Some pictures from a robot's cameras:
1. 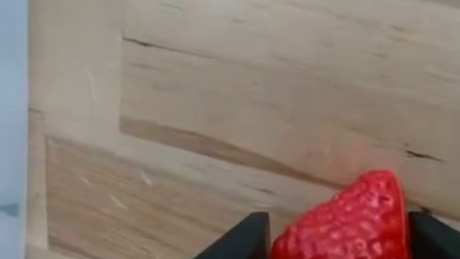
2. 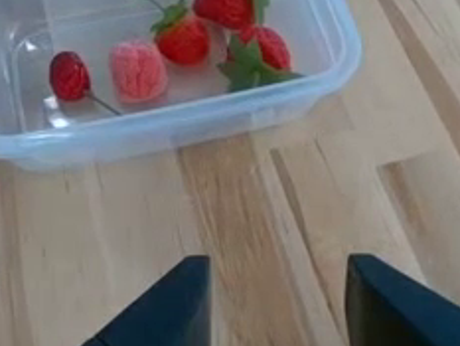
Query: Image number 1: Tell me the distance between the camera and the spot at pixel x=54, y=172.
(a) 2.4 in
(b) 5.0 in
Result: (b) 5.0 in
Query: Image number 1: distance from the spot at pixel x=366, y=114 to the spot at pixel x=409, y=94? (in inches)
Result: 0.4 in
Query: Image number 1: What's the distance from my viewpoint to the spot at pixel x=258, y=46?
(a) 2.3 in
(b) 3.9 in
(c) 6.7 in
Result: (b) 3.9 in
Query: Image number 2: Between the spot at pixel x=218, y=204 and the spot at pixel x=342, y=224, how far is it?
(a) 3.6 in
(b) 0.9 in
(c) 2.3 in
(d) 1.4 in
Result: (c) 2.3 in
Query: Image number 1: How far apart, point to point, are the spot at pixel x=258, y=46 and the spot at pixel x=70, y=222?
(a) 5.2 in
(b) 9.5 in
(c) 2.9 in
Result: (c) 2.9 in
